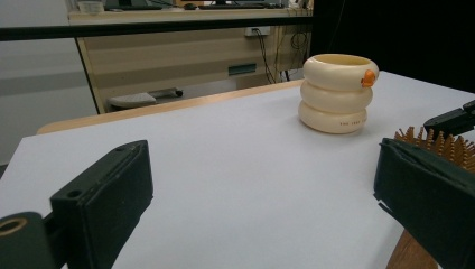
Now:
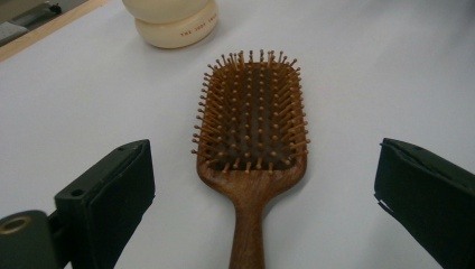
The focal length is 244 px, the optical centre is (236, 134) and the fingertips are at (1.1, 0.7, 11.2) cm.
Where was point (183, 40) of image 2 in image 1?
[337, 128]
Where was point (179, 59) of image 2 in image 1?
[331, 141]
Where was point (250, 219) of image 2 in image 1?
out of view
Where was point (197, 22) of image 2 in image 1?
[353, 119]
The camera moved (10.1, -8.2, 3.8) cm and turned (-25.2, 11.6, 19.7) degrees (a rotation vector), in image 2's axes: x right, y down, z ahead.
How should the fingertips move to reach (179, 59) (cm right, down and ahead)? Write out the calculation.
In image 1: (331, 141)
Lens distortion: small
With the camera's turn undone = (331, 141) rotated by (25.2, -11.6, -19.7) degrees = (263, 5)
Parallax in x = 263 - 179 = 84 px
Pixels from centre = 263 - 236 = 27 px
Depth = (focal length * move right - pixels from centre * move ahead) / parallax = (244 * 10.1 - 27 * 3.8) / 84 = (2464.4 - 102.6) / 84 = 2361.8 / 84 = 28.1 cm
Right of the camera = (x - centre x) * depth / focal length = (179 - 236) * 28.1 / 244 = -6.6 cm
Down from the camera = (y - centre y) * depth / focal length = (59 - 134) * 28.1 / 244 = -8.6 cm
Offset = (right, down, depth) - fingertips = (-6.6, -8.6, 28.1) - (1.1, 0.7, 11.2) = (-7.7, -9.3, 16.9) cm
If I closed now, would that point be between the fingertips? no
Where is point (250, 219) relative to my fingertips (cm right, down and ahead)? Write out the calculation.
In image 1: out of view, so can't triangulate
Depth: about 15.3 cm
Right of the camera = (x - centre x) * depth / focal length = (250 - 236) * 15.3 / 244 = 0.9 cm
Down from the camera = (y - centre y) * depth / focal length = (219 - 134) * 15.3 / 244 = 5.3 cm
Offset = (right, down, depth) - fingertips = (0.9, 5.3, 15.3) - (1.1, 0.7, 11.2) = (-0.2, 4.6, 4.1) cm
If I closed now, would that point be between the fingertips? no
